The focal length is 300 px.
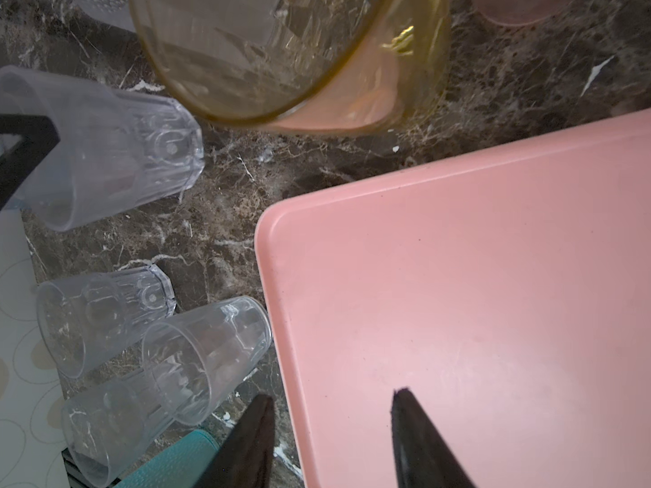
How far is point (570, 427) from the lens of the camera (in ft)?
0.568

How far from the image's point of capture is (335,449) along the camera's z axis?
10.28 inches

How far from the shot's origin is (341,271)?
22.5 cm

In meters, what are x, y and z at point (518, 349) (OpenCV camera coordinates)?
(0.115, 0.058, 0.178)

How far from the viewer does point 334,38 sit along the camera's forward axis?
0.199m

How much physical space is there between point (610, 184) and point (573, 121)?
34 mm

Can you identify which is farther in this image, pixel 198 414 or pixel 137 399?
pixel 137 399

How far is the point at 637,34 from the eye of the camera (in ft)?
0.432

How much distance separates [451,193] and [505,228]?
0.035 meters

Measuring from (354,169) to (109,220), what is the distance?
1.067 feet

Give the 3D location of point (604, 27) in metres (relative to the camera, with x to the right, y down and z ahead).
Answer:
(0.132, -0.096, 0.136)

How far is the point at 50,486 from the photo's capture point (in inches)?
22.61

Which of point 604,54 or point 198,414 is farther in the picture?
point 198,414

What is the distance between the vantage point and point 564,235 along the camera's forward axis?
15.7 cm

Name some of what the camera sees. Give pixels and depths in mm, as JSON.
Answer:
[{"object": "tray", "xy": [557, 272], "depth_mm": 161}]

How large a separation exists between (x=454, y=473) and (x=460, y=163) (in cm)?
14.6

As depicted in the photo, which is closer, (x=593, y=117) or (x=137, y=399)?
(x=593, y=117)

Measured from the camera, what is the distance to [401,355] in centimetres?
21.5
